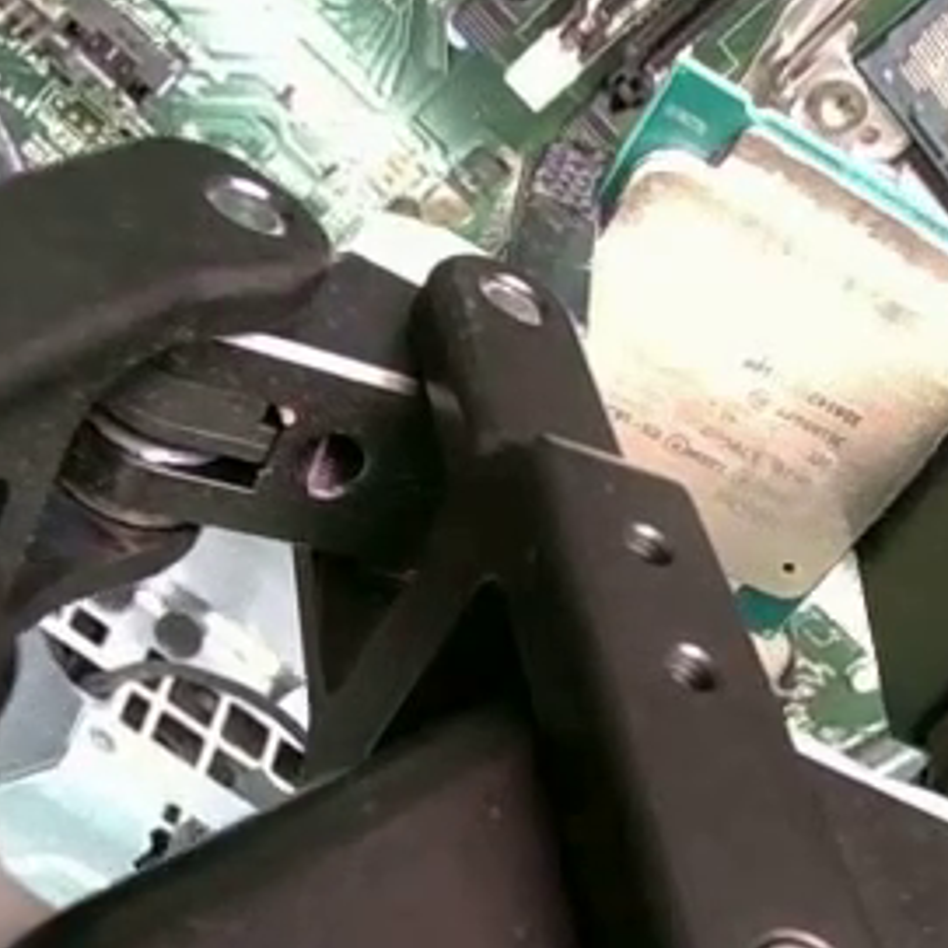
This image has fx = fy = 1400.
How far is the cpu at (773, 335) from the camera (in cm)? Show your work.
Actual span ≈ 4.7 cm
Endpoints: (607, 179), (918, 471)
Span in pixels = sqrt((918 - 607)^2 + (471 - 179)^2) = 427 px
Depth = focal length * actual span / span in pixels = 1400 * 4.7 / 427 = 15.4 cm
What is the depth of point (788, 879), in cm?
7.4
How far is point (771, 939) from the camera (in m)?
0.070
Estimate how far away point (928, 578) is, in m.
0.149
